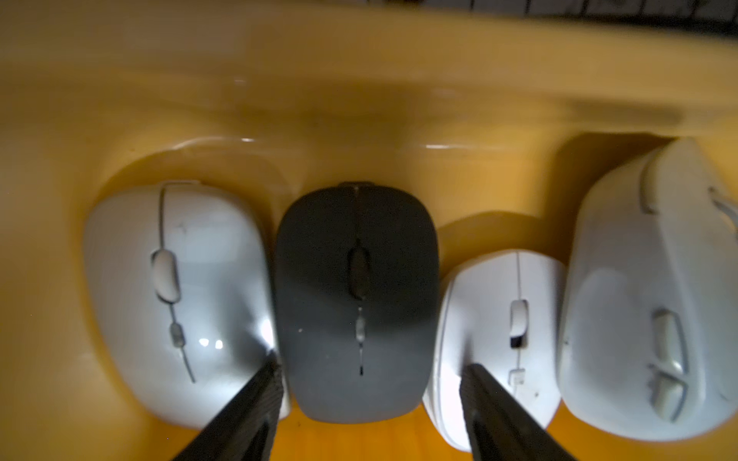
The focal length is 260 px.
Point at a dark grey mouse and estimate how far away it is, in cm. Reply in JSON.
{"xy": [354, 299], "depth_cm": 7.9}
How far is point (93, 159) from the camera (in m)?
0.073
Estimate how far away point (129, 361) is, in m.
0.081
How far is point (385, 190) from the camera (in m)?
0.079
